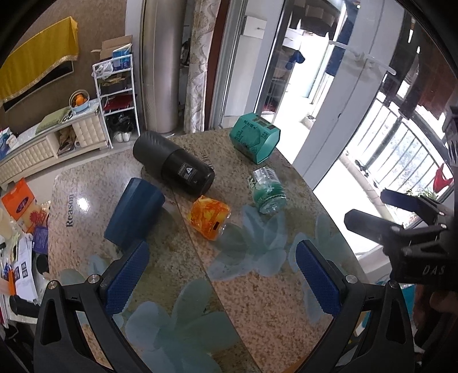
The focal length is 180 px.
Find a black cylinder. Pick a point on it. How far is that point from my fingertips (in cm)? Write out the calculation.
Where the fingertips would meet: at (225, 236), depth ≈ 13.1 cm
Black cylinder: at (163, 158), depth ≈ 31.0 cm
Forward = object depth - fingertip depth = 31.0 - 13.1 = 17.9 cm
Right of the fingertips ≈ -11.6 cm
Down from the fingertips ≈ -9.4 cm
Straight-line distance = √(forward² + right² + down²) = √(17.9² + (-11.6)² + (-9.4)²) = 23.3 cm
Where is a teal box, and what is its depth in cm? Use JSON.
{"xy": [253, 136], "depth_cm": 38.0}
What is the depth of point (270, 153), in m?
0.458
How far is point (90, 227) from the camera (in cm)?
26.5
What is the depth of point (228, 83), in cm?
137.1
